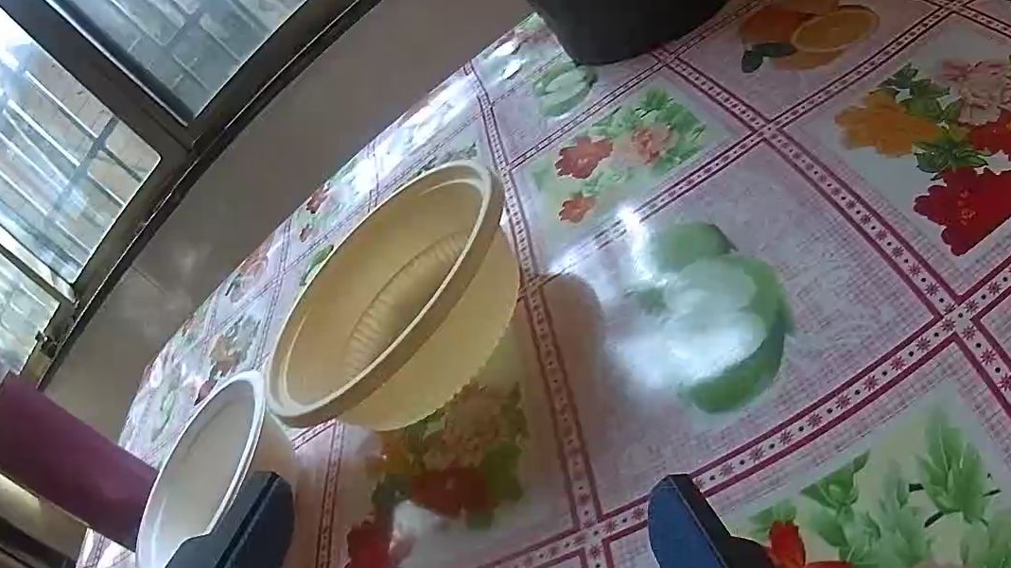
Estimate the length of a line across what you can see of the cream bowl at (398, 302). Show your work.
Real size ≈ 11.5 cm
Edge pixels: (291, 426), (503, 214)
Size in the image = √((503 − 291)² + (426 − 214)²) = 300 px
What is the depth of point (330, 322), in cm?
30.6
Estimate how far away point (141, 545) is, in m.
0.275
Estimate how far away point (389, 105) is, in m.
1.152
